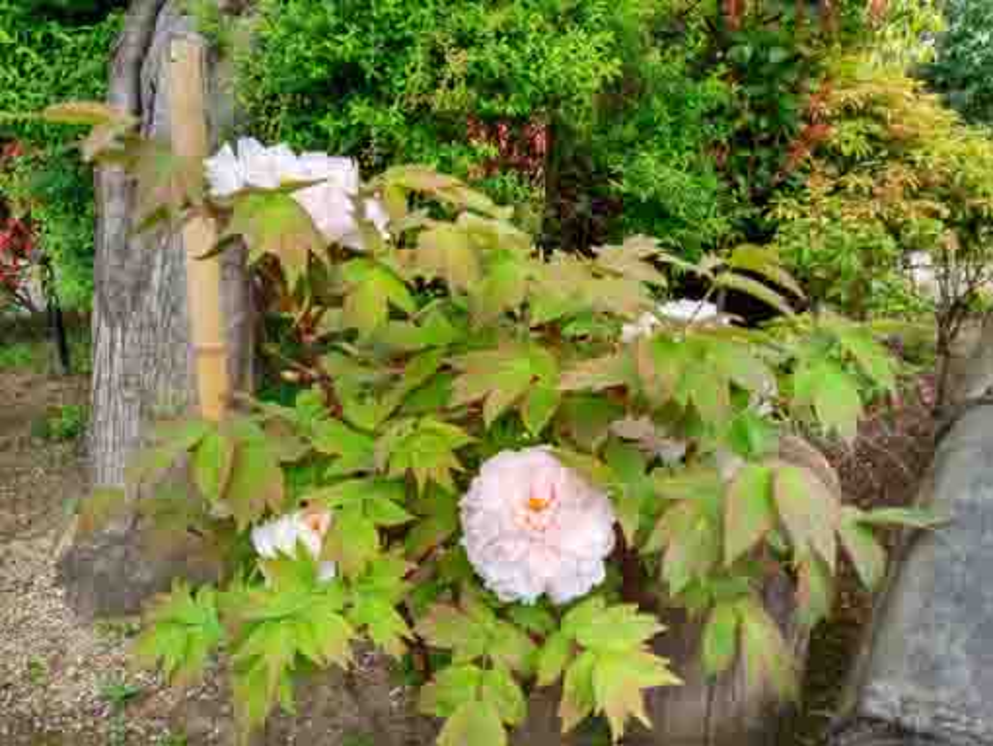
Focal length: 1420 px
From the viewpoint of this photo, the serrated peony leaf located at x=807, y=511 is 1.39 m away.
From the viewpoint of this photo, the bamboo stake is 1.94 m away.
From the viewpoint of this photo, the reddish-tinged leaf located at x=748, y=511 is 1.40 m away.
